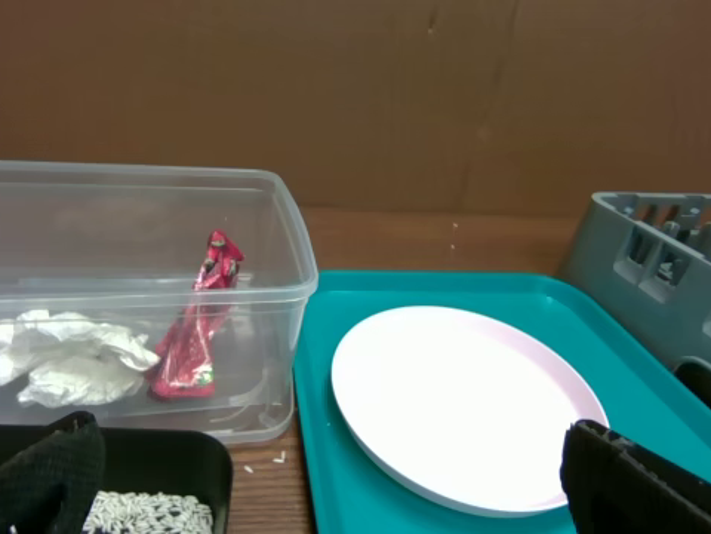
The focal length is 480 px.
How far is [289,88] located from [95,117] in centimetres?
22.2

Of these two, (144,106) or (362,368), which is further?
(144,106)

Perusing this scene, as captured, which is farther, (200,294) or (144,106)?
(144,106)

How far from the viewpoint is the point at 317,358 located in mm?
368

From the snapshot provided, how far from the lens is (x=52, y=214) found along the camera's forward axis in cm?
36.8

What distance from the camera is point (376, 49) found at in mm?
548

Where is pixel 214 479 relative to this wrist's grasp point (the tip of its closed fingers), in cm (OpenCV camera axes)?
(-6.7, 7.4, 14.6)

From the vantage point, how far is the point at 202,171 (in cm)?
38.6

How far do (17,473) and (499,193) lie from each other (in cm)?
67.1

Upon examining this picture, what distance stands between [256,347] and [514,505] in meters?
0.170

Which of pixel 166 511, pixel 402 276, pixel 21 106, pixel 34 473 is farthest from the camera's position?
pixel 21 106

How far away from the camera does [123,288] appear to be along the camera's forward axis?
1.316 feet

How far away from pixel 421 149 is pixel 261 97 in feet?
0.687

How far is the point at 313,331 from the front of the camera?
39.7 centimetres

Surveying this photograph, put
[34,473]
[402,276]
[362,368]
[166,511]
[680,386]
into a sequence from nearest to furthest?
[34,473] < [166,511] < [362,368] < [680,386] < [402,276]

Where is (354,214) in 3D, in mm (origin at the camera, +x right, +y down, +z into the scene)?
(-2, -68, 628)

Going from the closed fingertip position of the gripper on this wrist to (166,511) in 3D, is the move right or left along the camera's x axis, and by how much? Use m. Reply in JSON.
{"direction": "left", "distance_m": 0.092}

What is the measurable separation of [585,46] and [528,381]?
17.64 inches

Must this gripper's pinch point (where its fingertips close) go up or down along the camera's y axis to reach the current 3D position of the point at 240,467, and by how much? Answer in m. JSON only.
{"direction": "down", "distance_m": 0.083}

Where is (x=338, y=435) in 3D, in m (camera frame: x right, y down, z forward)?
(-0.011, 0.107, 0.306)

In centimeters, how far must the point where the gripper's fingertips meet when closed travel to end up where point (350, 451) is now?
21.8

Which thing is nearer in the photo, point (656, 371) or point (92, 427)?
point (92, 427)

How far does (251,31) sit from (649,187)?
59.7 cm

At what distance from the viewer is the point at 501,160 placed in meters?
0.651

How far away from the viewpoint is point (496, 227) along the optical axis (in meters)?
0.653

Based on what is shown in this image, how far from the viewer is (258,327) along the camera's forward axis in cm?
27.1

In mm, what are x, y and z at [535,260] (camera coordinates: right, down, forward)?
(213, -8, 582)
